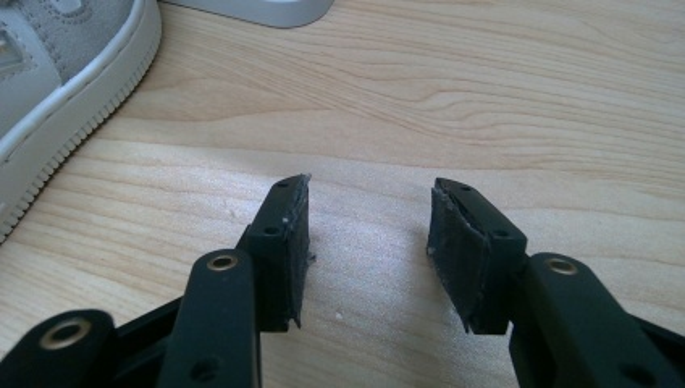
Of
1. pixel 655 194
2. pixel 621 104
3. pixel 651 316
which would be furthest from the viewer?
pixel 621 104

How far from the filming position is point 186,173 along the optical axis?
122 mm

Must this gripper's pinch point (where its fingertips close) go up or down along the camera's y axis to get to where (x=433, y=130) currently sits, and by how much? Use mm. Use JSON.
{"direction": "up", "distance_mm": 31}

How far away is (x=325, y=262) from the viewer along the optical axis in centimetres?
10.7

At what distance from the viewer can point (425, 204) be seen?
118mm

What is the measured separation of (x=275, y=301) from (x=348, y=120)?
0.082 metres

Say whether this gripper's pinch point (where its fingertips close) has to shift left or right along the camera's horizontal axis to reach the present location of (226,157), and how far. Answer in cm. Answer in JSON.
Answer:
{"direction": "left", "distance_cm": 5.0}

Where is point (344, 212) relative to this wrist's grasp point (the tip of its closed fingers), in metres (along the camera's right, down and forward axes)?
(-0.008, 0.000, 0.003)

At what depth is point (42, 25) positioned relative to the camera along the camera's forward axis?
0.356 feet

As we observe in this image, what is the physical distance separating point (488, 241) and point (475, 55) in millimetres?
118

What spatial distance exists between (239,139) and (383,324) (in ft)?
0.267

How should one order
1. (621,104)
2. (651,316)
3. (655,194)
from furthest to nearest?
(621,104)
(655,194)
(651,316)

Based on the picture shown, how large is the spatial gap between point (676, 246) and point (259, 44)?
0.565ft

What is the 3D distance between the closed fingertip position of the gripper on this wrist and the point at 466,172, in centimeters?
4.0

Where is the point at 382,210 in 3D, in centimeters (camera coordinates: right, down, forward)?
(1.3, 0.6, 11.6)

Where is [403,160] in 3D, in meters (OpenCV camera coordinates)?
(0.022, -0.012, 0.126)

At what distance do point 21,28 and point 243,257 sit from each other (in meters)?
0.105

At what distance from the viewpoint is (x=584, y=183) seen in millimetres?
123

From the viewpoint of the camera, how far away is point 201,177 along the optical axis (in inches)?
4.78

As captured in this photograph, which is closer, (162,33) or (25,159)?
(25,159)

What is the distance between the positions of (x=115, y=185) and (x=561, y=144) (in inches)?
6.35

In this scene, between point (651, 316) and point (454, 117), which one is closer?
point (651, 316)

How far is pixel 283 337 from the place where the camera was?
9.6 centimetres

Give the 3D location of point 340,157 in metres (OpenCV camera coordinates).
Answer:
(-0.001, -0.013, 0.127)

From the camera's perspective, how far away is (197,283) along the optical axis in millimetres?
61

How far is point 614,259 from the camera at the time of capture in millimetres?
109

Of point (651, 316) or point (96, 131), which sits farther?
point (96, 131)
